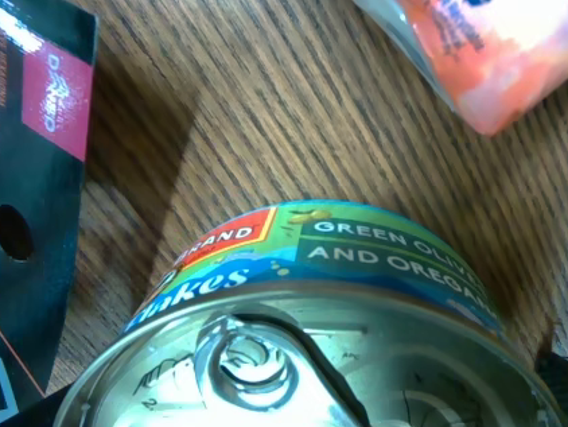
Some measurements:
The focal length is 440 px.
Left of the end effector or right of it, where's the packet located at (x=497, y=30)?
That's right.
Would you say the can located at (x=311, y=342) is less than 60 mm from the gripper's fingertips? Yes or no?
yes
